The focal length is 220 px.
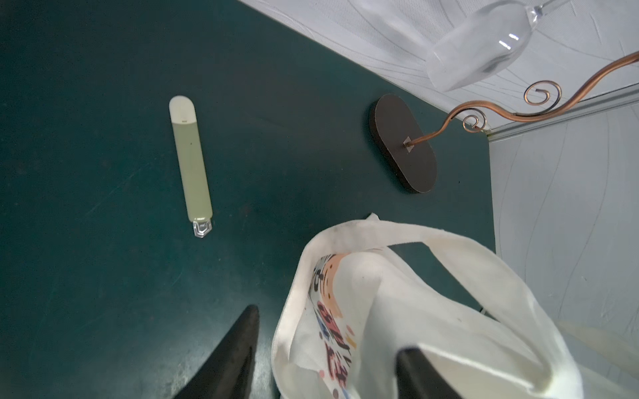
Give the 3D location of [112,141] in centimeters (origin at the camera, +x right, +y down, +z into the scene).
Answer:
(-22.7, -5.4, 24.6)

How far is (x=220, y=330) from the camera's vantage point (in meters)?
0.278

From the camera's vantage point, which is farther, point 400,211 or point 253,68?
point 400,211

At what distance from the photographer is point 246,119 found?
1.055ft

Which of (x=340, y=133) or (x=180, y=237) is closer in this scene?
(x=180, y=237)

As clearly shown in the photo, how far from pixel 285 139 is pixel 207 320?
0.825 feet

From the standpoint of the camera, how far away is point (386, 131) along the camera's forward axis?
0.434 m

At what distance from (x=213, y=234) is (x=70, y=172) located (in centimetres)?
15.0

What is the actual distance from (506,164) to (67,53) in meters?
0.974

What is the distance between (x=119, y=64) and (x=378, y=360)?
0.364 m

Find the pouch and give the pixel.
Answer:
(345,276)

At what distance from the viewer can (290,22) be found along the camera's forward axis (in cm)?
37.3

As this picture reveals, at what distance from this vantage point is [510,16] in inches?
8.67

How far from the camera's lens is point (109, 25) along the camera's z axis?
0.256 metres

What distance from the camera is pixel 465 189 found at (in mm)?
586

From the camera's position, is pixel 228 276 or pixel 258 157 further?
pixel 258 157

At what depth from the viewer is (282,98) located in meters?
0.353

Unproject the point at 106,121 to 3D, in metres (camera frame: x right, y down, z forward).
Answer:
(-0.233, -0.075, 0.245)
